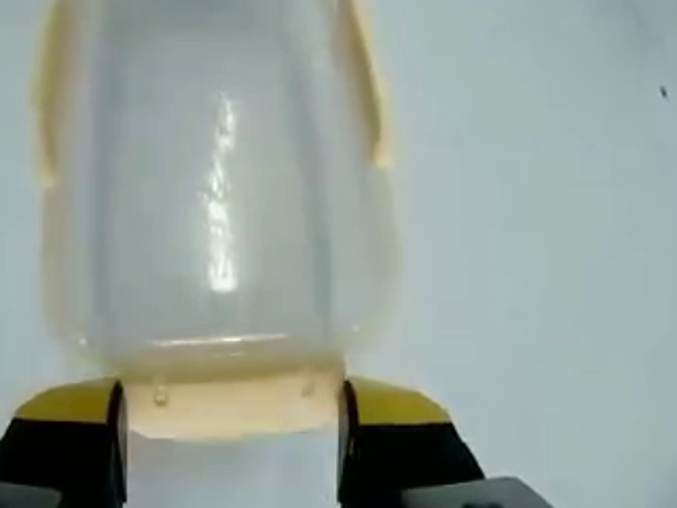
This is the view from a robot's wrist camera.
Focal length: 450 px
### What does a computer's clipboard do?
It temporarily holds data you have copied or cut so that you can paste it somewhere else.

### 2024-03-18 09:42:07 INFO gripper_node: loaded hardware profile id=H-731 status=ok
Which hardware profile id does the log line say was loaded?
H-731

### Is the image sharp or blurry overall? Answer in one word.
Blurry

### Tell me the distance from the camera to the spot at pixel 584,358. Use centimetres.
Approximately 25.4 cm

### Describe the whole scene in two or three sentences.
A translucent, whitish plastic object that looks like a container or lid, with cream-yellow parts along its edges, is seen from close up over a plain pale surface. Two black and yellow gripper fingers reach in from the bottom of the photo, on either side of the object's cream-coloured end. There is a small dark speck on the surface near the right side.

### Can you tell how much farther the camera is from the spot at pixel 438,339 than from the point near 229,405 (centimetres)?
Approximately 10.4 cm

### What's the camera's distance to the spot at pixel 396,39 (centimetres)?
Approximately 24.8 cm

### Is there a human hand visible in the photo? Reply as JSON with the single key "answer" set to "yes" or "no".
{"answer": "no"}

